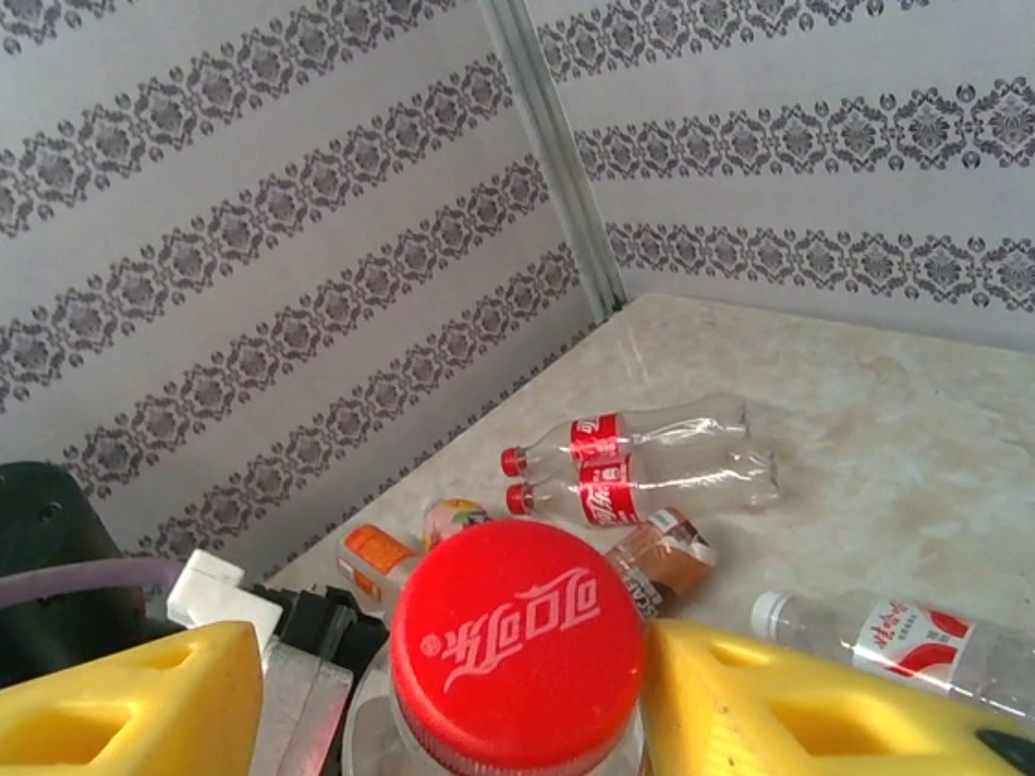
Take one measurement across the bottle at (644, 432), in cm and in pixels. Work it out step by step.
Real size: about 23.9 cm
Edge pixels: (502, 458), (746, 414)
Size in the image = sqrt((746 - 502)^2 + (458 - 414)^2) = 248 px
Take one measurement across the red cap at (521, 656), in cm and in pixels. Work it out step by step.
Real size: about 2.8 cm
Edge pixels: (393, 656), (641, 656)
Size in the image = 641 - 393 = 248 px
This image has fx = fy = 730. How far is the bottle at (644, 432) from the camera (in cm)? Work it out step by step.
Depth = focal length * real size / size in the image = 730 * 23.9 / 248 = 70.4 cm
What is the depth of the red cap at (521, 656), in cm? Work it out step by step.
Depth = focal length * real size / size in the image = 730 * 2.8 / 248 = 8.2 cm
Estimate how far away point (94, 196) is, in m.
0.71
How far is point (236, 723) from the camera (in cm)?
8.4
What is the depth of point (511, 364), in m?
1.02
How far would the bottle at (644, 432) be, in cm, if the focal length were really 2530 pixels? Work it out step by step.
Depth = focal length * real size / size in the image = 2530 * 23.9 / 248 = 243.8 cm
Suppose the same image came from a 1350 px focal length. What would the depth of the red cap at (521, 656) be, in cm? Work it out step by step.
Depth = focal length * real size / size in the image = 1350 * 2.8 / 248 = 15.2 cm
